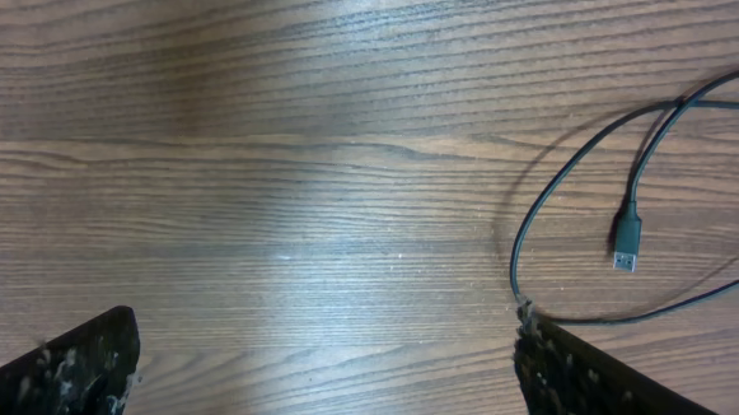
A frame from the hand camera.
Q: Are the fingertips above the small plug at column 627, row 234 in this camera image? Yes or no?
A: No
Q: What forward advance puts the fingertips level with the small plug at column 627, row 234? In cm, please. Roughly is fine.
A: About 17 cm
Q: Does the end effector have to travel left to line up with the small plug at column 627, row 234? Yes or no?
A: No
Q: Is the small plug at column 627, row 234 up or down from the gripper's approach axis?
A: Down
